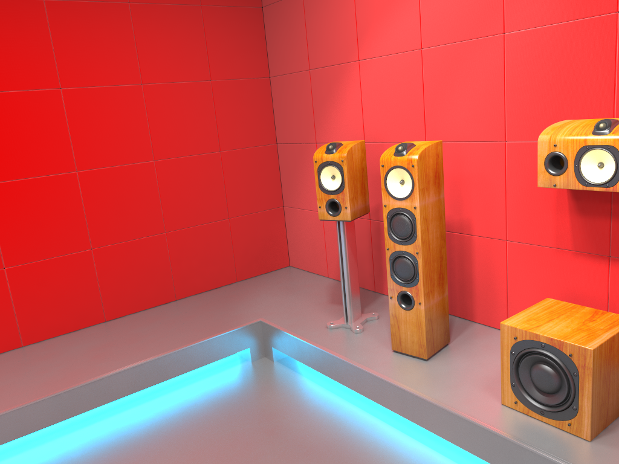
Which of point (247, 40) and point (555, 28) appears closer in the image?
point (555, 28)

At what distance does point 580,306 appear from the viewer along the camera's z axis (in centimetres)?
218

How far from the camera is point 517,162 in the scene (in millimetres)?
2579

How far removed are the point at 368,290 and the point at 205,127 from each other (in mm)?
1616

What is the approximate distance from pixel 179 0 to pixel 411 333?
2.64m

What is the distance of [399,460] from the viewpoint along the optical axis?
229 centimetres

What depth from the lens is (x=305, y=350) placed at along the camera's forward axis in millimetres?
2975

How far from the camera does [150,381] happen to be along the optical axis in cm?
293

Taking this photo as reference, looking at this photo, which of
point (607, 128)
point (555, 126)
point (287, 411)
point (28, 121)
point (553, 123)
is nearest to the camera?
point (607, 128)

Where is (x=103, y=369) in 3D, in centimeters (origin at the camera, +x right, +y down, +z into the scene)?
(-110, 73, 286)

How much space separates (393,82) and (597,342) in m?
1.83

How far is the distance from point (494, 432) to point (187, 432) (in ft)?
4.79

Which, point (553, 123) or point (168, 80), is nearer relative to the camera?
point (553, 123)

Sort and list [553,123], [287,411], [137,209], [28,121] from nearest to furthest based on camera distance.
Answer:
[553,123] → [287,411] → [28,121] → [137,209]

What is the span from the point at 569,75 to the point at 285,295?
2.22 m

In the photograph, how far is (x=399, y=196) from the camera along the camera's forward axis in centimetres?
249

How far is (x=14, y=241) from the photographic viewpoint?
3.16 m

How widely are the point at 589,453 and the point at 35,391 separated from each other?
2.48 m

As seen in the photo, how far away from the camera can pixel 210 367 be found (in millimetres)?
3309

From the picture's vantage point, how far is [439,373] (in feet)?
8.15

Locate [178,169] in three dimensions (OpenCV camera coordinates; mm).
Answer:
(-908, -434, 3720)

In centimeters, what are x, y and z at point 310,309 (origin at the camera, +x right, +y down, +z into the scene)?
(1, 50, 342)
